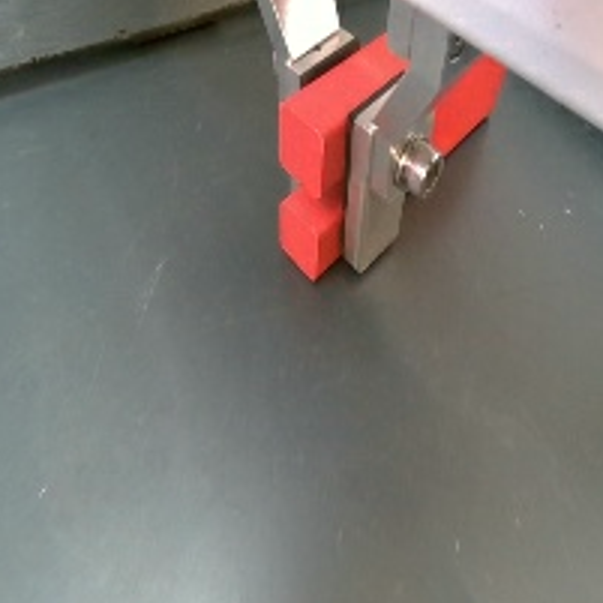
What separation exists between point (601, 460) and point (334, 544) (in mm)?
72

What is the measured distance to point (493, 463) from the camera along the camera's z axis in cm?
11.7

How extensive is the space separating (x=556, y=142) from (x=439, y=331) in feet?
0.30

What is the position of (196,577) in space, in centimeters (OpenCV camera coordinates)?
(-2.3, 4.6, 10.3)

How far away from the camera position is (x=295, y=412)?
0.403 feet

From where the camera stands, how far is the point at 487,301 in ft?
0.47

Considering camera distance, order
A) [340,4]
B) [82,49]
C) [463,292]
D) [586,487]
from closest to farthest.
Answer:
[586,487], [463,292], [82,49], [340,4]

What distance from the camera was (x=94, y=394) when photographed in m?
0.12

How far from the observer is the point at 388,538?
0.11 meters

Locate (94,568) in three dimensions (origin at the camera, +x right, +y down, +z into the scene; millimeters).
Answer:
(-46, 44, 103)

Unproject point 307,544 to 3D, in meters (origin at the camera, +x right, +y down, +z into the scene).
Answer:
(0.001, 0.042, 0.107)

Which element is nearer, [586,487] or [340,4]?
[586,487]

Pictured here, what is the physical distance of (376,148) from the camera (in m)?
0.12

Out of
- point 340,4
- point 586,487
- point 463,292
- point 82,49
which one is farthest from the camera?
point 340,4

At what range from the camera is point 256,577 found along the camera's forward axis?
103 mm

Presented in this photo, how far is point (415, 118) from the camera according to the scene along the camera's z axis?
4.20 inches

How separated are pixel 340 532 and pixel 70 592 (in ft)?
0.20

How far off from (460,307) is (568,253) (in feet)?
0.14

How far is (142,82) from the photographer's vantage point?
0.19 m

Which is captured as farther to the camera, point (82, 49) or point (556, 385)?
point (82, 49)

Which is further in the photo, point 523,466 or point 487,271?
point 487,271

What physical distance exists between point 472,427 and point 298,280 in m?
0.06

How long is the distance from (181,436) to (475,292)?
0.09 metres
